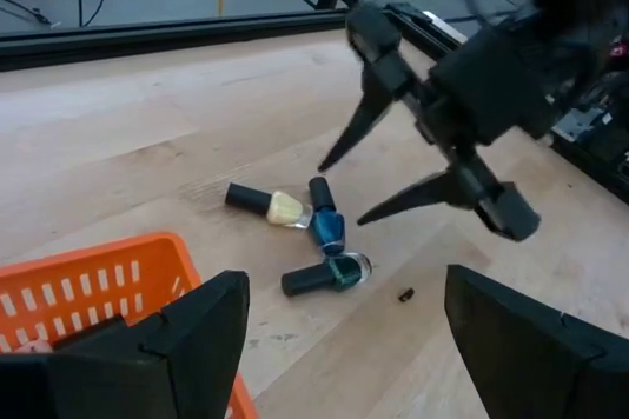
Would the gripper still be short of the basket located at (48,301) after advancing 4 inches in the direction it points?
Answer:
No.
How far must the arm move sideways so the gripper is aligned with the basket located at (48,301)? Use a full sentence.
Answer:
I need to move sideways to line up with the basket located at (48,301), and the move is 4.9 inches left.
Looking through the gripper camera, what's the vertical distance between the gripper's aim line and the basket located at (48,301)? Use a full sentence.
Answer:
Measured in the wrist cam image, the basket located at (48,301)'s vertical distance from the end effector's aim line is 1.5 inches down.
